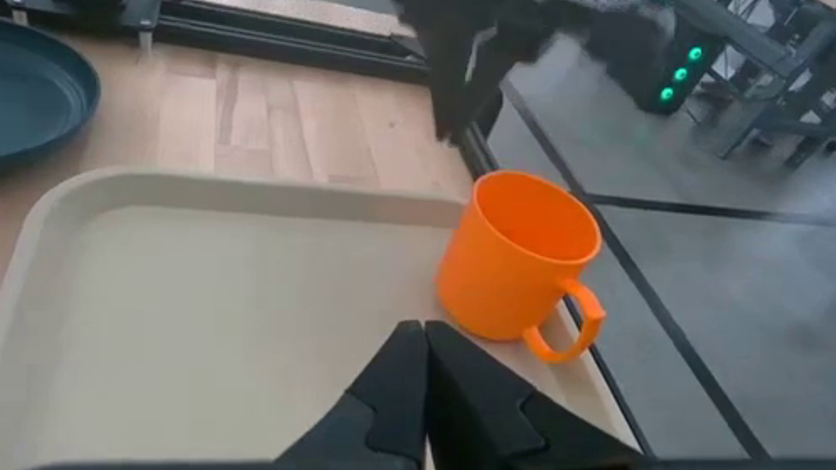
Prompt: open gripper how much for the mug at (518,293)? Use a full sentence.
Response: The span of the mug at (518,293) from edge to edge is 8.8cm.

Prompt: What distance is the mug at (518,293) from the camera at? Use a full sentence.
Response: Along the camera's viewing axis, the mug at (518,293) is 33.8cm out.

